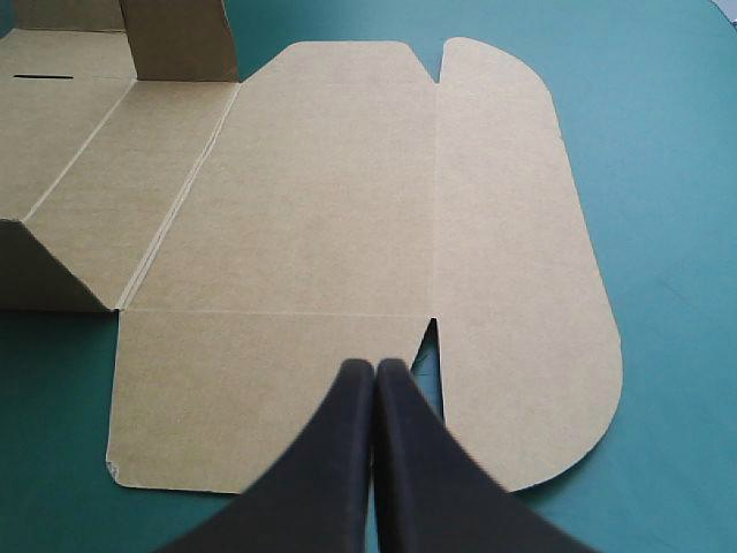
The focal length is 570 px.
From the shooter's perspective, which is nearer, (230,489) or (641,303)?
(230,489)

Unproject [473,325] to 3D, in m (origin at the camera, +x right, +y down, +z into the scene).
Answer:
(0.055, 0.039, 0.293)

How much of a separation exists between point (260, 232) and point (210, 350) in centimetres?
8.4

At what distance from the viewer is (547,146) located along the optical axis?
1.346ft

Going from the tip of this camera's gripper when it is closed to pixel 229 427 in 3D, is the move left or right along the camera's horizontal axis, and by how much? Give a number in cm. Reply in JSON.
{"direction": "left", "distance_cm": 6.3}

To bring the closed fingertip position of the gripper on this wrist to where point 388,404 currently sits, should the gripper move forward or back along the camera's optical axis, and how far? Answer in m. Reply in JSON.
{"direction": "back", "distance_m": 0.024}

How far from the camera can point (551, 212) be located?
35.8cm

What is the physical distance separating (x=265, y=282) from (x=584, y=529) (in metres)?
0.193

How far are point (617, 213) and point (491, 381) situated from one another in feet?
0.609

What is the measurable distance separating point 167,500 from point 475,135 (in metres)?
0.307

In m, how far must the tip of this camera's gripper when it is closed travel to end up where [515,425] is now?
0.155

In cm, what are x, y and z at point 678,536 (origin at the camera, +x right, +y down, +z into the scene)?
(13.1, 12.1, 24.1)

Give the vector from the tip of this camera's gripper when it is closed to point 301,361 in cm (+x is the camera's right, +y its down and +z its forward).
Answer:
(-3.3, 2.2, 15.6)

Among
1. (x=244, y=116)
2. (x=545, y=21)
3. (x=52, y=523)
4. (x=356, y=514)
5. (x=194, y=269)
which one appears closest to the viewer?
(x=356, y=514)

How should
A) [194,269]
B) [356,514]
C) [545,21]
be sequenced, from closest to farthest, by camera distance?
[356,514], [194,269], [545,21]

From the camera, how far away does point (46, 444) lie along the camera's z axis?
257 millimetres

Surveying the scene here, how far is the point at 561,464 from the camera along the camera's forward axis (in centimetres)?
24.5

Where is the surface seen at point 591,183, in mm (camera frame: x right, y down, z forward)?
(163, -48, 414)

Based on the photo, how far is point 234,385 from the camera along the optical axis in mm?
273

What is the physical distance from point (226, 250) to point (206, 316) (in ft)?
0.157

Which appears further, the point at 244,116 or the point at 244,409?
the point at 244,116

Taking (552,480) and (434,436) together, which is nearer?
(434,436)

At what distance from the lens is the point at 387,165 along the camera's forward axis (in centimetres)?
39.2

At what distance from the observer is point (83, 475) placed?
0.808 feet

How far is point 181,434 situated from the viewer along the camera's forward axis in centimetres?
25.5

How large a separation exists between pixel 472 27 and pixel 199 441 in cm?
50.8

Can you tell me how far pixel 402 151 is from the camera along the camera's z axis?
404 mm
